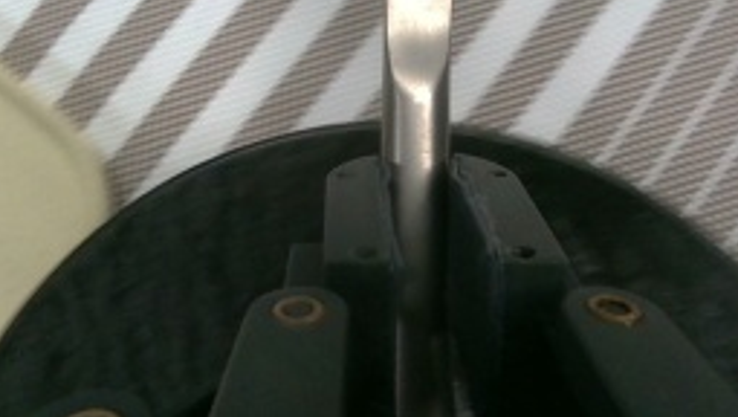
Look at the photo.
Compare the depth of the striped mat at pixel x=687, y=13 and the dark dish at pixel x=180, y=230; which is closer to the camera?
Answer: dark dish
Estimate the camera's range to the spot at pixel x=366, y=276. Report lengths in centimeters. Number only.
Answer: 7.7
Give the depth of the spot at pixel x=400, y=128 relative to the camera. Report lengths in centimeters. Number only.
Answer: 9.8
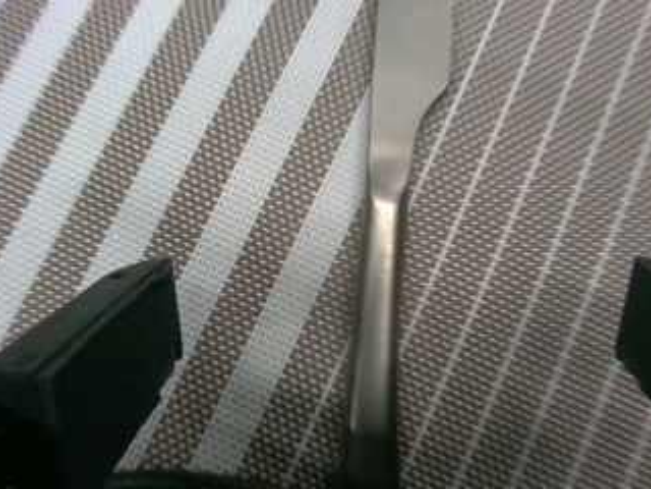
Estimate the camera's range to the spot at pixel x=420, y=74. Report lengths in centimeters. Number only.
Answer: 11.6
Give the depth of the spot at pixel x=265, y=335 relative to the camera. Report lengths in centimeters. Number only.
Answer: 11.2
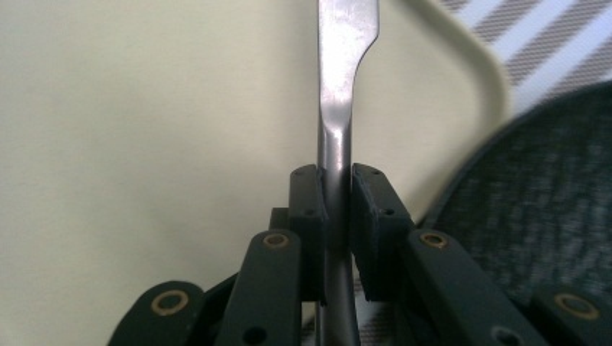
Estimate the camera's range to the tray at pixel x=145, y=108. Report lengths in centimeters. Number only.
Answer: 16.1
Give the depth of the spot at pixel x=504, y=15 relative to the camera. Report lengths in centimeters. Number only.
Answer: 15.0
